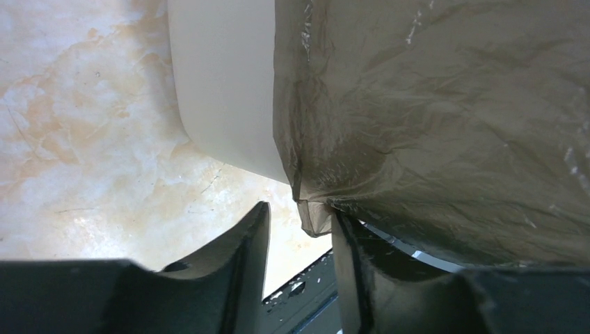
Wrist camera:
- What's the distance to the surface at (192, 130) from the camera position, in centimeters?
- 22.5 cm.
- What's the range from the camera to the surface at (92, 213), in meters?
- 0.206 m.
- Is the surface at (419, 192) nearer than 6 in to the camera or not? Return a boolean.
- True
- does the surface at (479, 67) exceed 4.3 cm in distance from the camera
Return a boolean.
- True
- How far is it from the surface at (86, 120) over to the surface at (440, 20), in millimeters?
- 215 mm.
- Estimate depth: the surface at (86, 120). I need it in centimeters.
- 19.8 cm.
